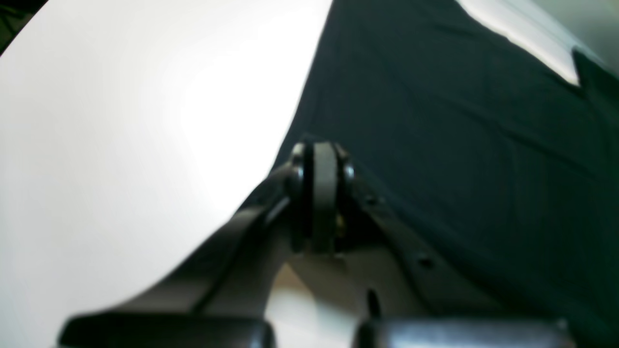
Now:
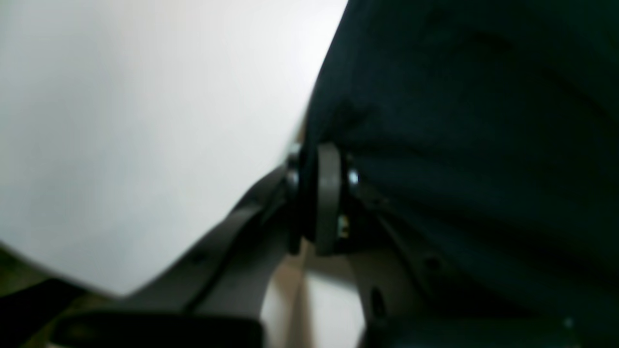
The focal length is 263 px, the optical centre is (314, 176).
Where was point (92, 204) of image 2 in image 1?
out of view
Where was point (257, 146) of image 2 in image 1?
out of view
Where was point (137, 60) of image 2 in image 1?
[13, 280]
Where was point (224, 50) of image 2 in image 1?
[109, 263]
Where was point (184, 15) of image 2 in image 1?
[74, 233]
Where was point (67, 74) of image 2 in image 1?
out of view
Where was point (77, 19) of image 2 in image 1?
out of view
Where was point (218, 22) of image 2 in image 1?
[107, 237]
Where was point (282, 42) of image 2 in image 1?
[168, 251]
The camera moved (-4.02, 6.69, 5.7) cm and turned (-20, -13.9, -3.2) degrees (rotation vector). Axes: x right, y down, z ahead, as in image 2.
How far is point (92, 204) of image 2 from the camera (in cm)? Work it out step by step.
Match in image 1: out of view, so can't triangulate
Estimated depth ≈ 17.2 cm
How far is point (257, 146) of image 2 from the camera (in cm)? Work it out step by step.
Match in image 1: out of view, so can't triangulate
Estimated depth ≈ 17.7 cm
